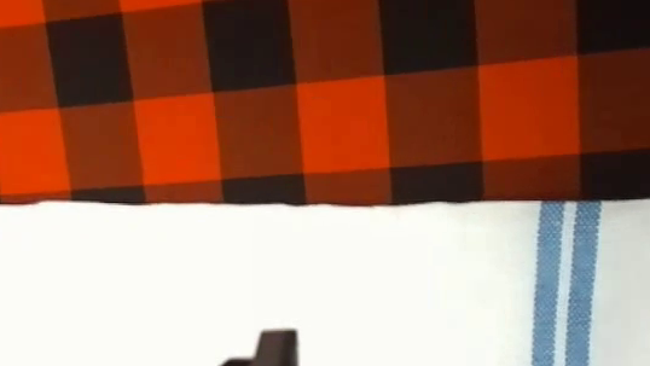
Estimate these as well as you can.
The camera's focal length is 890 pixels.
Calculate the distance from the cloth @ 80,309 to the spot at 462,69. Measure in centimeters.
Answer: 22.6
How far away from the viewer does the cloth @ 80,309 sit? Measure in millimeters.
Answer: 452
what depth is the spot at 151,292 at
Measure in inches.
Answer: 17.3
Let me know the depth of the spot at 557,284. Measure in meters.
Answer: 0.380
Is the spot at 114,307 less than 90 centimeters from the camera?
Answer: Yes
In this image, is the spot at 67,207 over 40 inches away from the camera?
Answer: No
